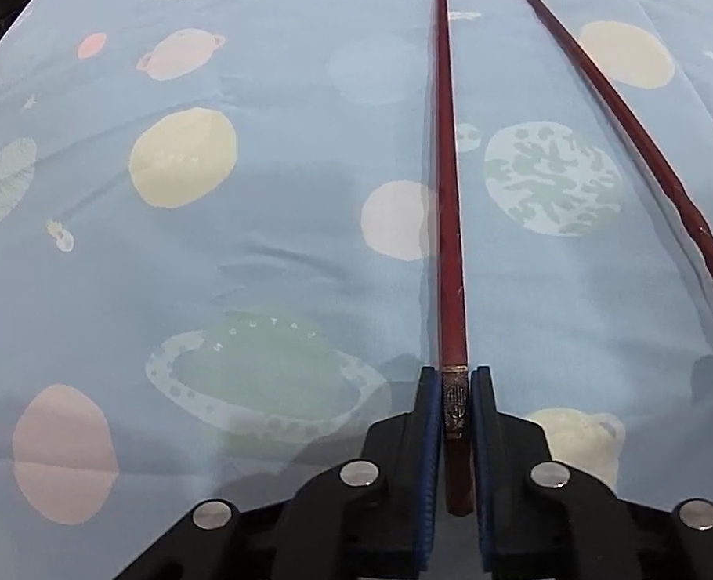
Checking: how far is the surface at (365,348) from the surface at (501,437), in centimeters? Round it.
6 centimeters
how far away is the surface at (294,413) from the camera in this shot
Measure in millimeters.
133 millimeters
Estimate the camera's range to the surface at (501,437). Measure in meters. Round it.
0.09 meters
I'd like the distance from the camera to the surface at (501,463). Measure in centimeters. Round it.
8 centimeters
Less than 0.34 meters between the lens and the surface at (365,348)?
yep
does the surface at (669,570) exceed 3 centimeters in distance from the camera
yep
